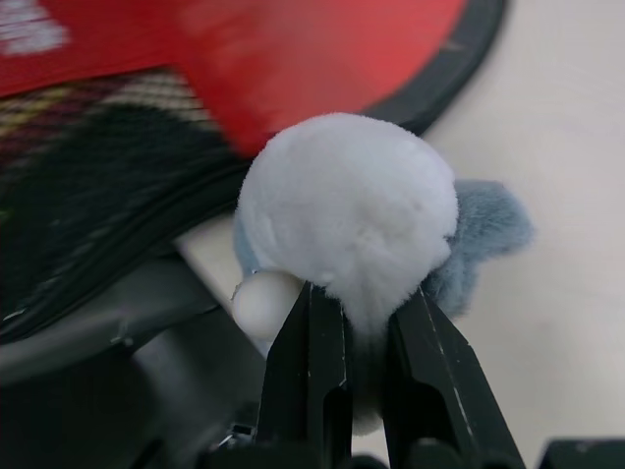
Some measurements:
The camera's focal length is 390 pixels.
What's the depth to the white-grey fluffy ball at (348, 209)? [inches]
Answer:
2.8 inches
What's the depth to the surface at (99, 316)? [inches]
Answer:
5.6 inches
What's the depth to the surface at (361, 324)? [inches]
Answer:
2.8 inches
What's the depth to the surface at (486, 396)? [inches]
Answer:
2.4 inches
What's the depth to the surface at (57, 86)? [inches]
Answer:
4.8 inches
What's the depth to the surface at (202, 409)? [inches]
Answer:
32.8 inches
